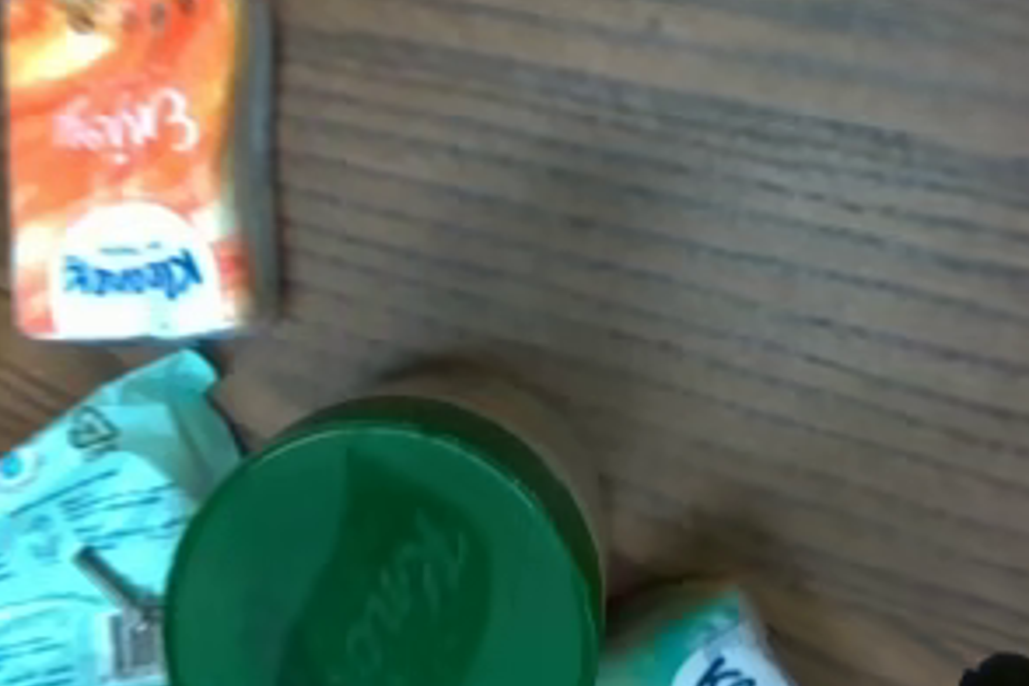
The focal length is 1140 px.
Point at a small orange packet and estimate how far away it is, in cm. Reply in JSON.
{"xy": [134, 47], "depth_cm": 23.0}
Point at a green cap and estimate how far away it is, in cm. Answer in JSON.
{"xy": [383, 600], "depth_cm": 16.6}
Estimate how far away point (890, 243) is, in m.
0.24
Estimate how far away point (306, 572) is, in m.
0.17
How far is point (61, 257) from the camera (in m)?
0.23
